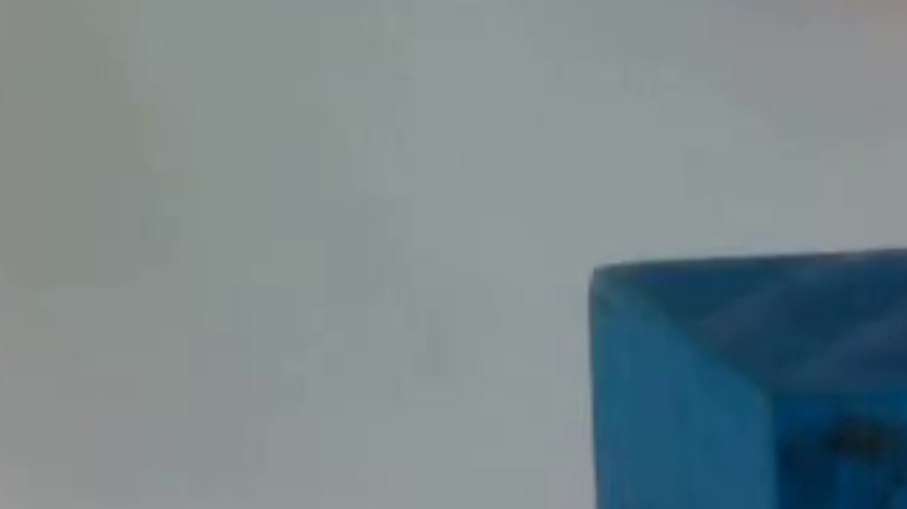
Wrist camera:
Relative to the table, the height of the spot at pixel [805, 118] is 0.0 cm.
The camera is 35.8 cm above the table.
